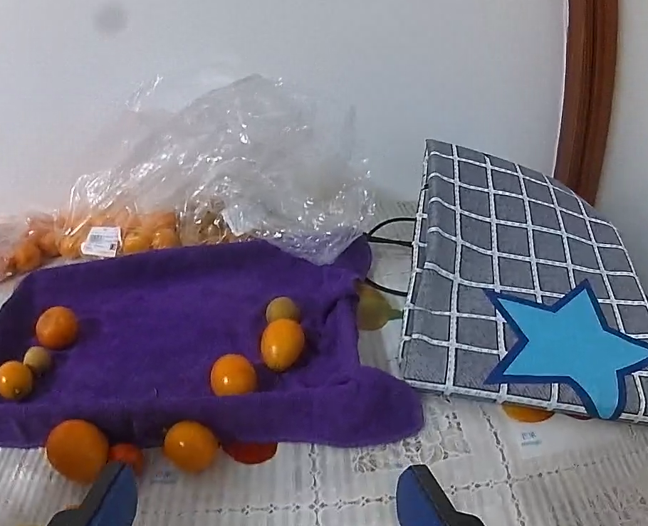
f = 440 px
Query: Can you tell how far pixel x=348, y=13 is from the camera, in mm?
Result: 486 mm
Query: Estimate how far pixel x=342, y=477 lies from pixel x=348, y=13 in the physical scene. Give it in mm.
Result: 507 mm
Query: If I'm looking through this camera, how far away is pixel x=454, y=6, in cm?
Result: 48.4 cm
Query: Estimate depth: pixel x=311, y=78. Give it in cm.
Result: 52.6 cm
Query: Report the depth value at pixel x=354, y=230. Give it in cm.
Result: 39.1 cm
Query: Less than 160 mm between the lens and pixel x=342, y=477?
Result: no
